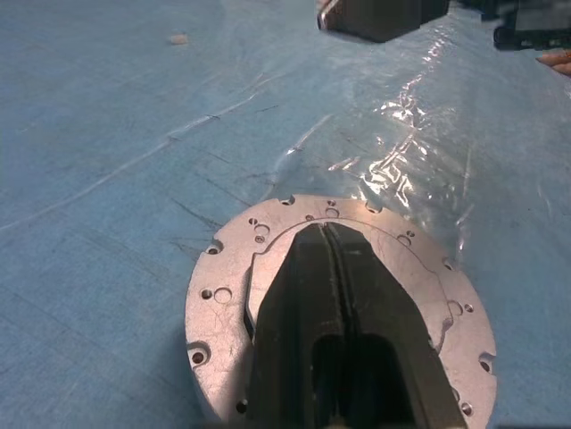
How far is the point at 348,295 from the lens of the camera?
0.218 ft

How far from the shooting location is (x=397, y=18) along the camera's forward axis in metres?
0.121

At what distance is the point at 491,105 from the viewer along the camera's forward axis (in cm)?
31.2

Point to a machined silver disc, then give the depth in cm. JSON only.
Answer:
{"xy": [223, 287], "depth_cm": 10.6}

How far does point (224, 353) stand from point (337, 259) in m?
0.041

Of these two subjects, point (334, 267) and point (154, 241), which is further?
point (154, 241)

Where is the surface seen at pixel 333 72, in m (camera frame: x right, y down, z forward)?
(0.041, -0.123, 0.302)

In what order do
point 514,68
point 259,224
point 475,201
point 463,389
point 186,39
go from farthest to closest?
point 514,68 → point 186,39 → point 475,201 → point 259,224 → point 463,389

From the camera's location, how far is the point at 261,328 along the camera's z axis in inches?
2.51

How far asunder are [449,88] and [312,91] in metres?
0.140

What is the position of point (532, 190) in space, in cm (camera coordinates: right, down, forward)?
(16.1, -1.6, 22.6)

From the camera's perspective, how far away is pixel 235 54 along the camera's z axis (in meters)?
0.300

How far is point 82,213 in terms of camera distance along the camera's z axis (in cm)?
15.8

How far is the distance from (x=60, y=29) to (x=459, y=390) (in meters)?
0.366

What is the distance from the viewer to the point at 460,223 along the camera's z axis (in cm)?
19.3

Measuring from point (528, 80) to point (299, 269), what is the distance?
418 mm

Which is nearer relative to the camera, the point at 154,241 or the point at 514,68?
the point at 154,241

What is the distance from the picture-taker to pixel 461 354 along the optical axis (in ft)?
0.335
